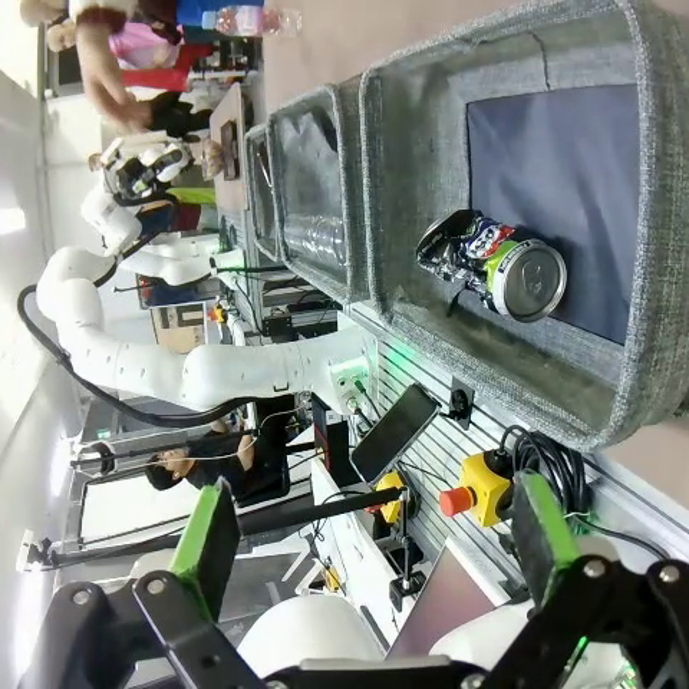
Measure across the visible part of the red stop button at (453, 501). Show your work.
Actual size ≈ 5.0 cm
Edges: (439, 506), (474, 496)
Size in the image = √((474 - 439)² + (506 - 496)²) = 36 px
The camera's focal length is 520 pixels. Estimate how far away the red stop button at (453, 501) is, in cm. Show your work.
Depth = focal length × actual size / size in the image = 520 × 5.0 / 36 = 72.2 cm
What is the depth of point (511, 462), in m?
0.660
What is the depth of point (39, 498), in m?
3.304
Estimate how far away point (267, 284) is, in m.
2.595
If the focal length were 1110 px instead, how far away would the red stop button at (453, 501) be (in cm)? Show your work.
Depth = focal length × actual size / size in the image = 1110 × 5.0 / 36 = 154.2 cm
